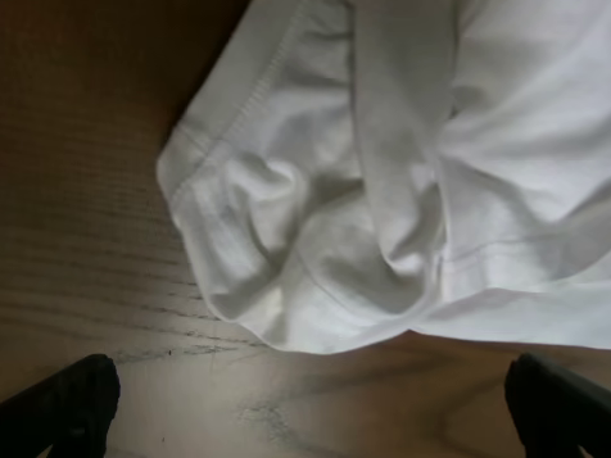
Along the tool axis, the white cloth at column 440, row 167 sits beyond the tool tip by 0.11 meters.
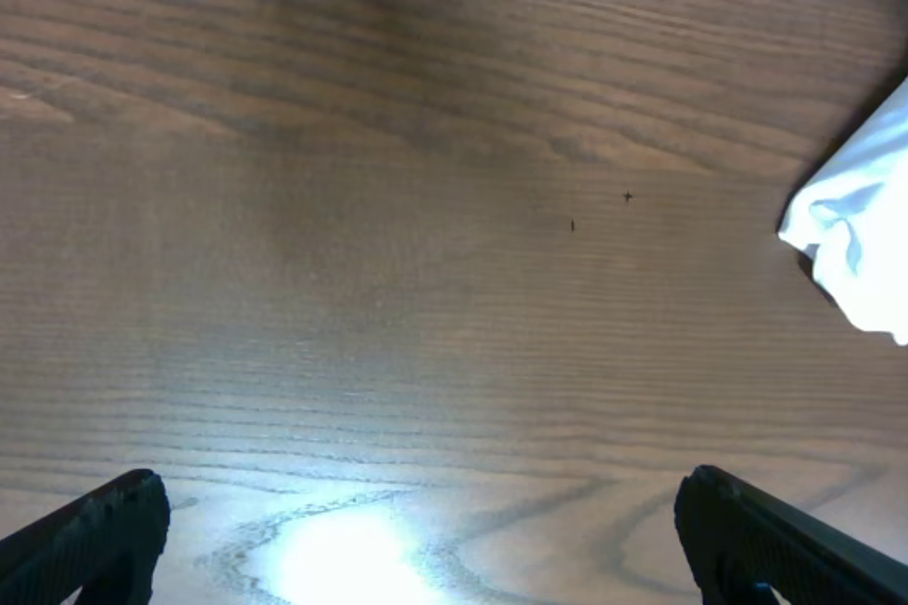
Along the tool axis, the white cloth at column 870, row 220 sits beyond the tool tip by 0.25 meters.
